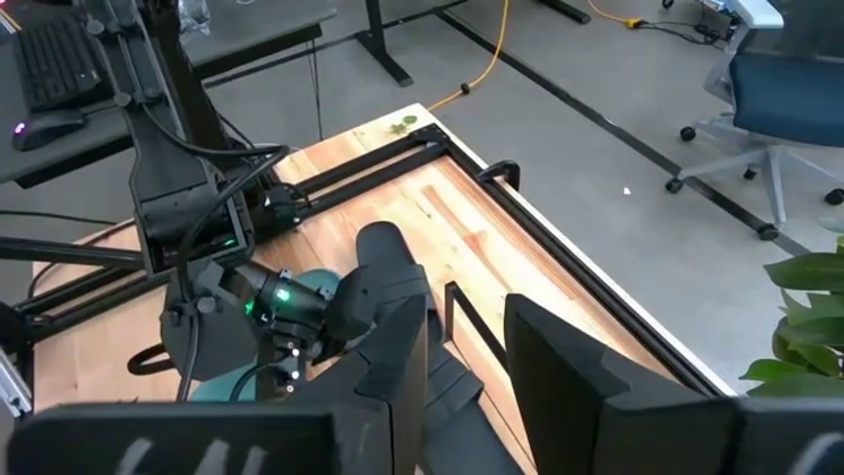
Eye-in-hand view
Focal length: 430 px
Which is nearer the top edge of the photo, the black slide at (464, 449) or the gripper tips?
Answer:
the gripper tips
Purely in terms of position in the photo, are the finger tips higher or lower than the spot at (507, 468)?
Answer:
higher
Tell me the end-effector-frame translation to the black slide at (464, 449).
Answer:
24 millimeters to the right, then 296 millimeters down, then 233 millimeters forward
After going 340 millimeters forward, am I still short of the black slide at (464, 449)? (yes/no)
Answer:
no
